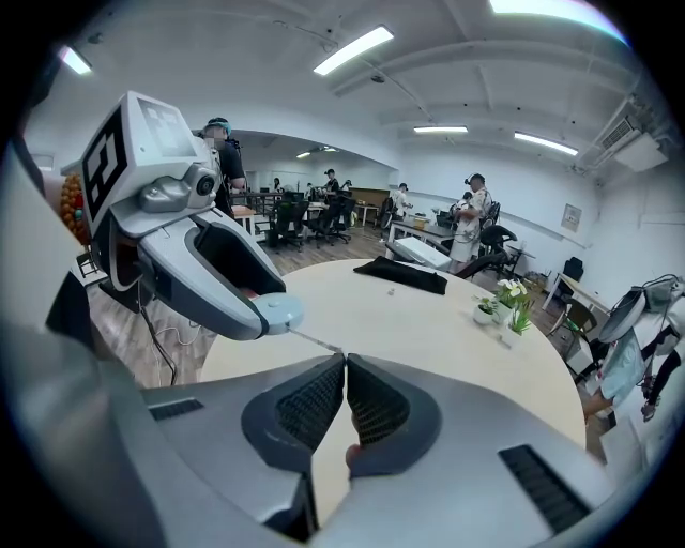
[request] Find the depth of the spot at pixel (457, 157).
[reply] 3.27 m
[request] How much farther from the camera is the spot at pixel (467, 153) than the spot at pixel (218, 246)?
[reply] 2.93 m
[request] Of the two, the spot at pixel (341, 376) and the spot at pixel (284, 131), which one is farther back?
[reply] the spot at pixel (284, 131)
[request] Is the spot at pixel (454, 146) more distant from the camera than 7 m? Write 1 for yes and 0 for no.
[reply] 0
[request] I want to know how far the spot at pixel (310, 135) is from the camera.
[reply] 2.62 m
